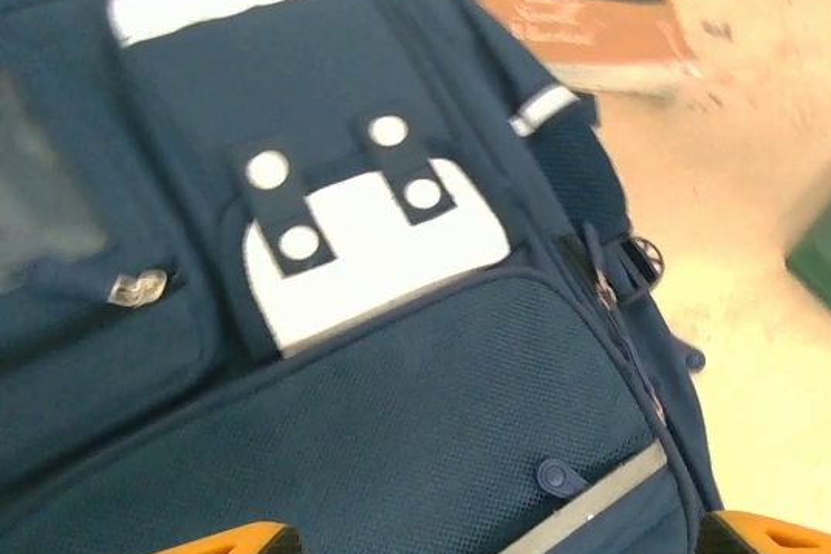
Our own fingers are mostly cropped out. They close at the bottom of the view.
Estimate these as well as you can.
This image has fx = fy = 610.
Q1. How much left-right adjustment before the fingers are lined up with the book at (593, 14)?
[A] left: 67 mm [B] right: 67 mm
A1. B

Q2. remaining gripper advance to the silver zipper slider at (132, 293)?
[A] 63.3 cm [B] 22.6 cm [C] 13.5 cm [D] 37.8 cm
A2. C

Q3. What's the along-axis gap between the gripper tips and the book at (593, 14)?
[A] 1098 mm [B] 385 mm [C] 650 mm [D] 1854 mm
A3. B

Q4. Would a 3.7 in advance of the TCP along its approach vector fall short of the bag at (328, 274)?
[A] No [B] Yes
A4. B

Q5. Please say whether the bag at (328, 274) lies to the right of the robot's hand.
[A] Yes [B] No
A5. B

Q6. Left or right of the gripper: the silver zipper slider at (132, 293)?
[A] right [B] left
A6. B

